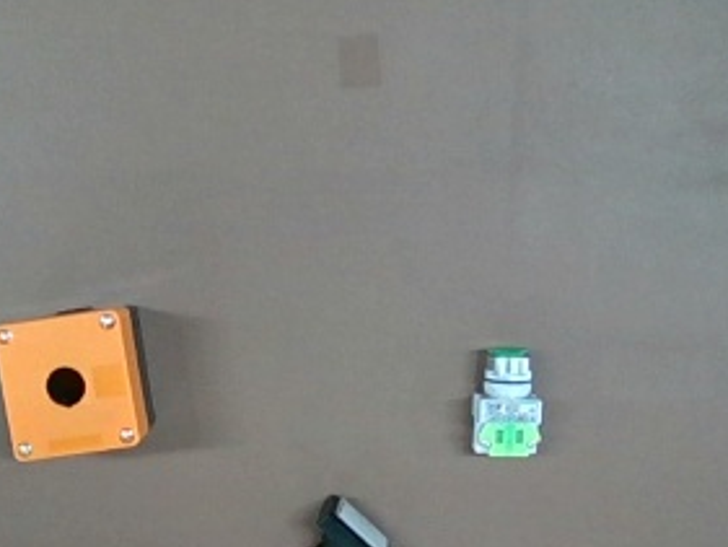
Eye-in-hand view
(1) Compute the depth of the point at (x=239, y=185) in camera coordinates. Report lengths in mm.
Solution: 606 millimetres
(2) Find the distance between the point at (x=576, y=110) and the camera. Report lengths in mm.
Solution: 617 millimetres
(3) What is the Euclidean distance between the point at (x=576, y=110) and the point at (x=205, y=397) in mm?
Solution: 280 millimetres
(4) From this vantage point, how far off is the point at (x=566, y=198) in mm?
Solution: 618 millimetres
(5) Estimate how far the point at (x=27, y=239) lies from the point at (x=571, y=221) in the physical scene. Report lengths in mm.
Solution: 326 millimetres
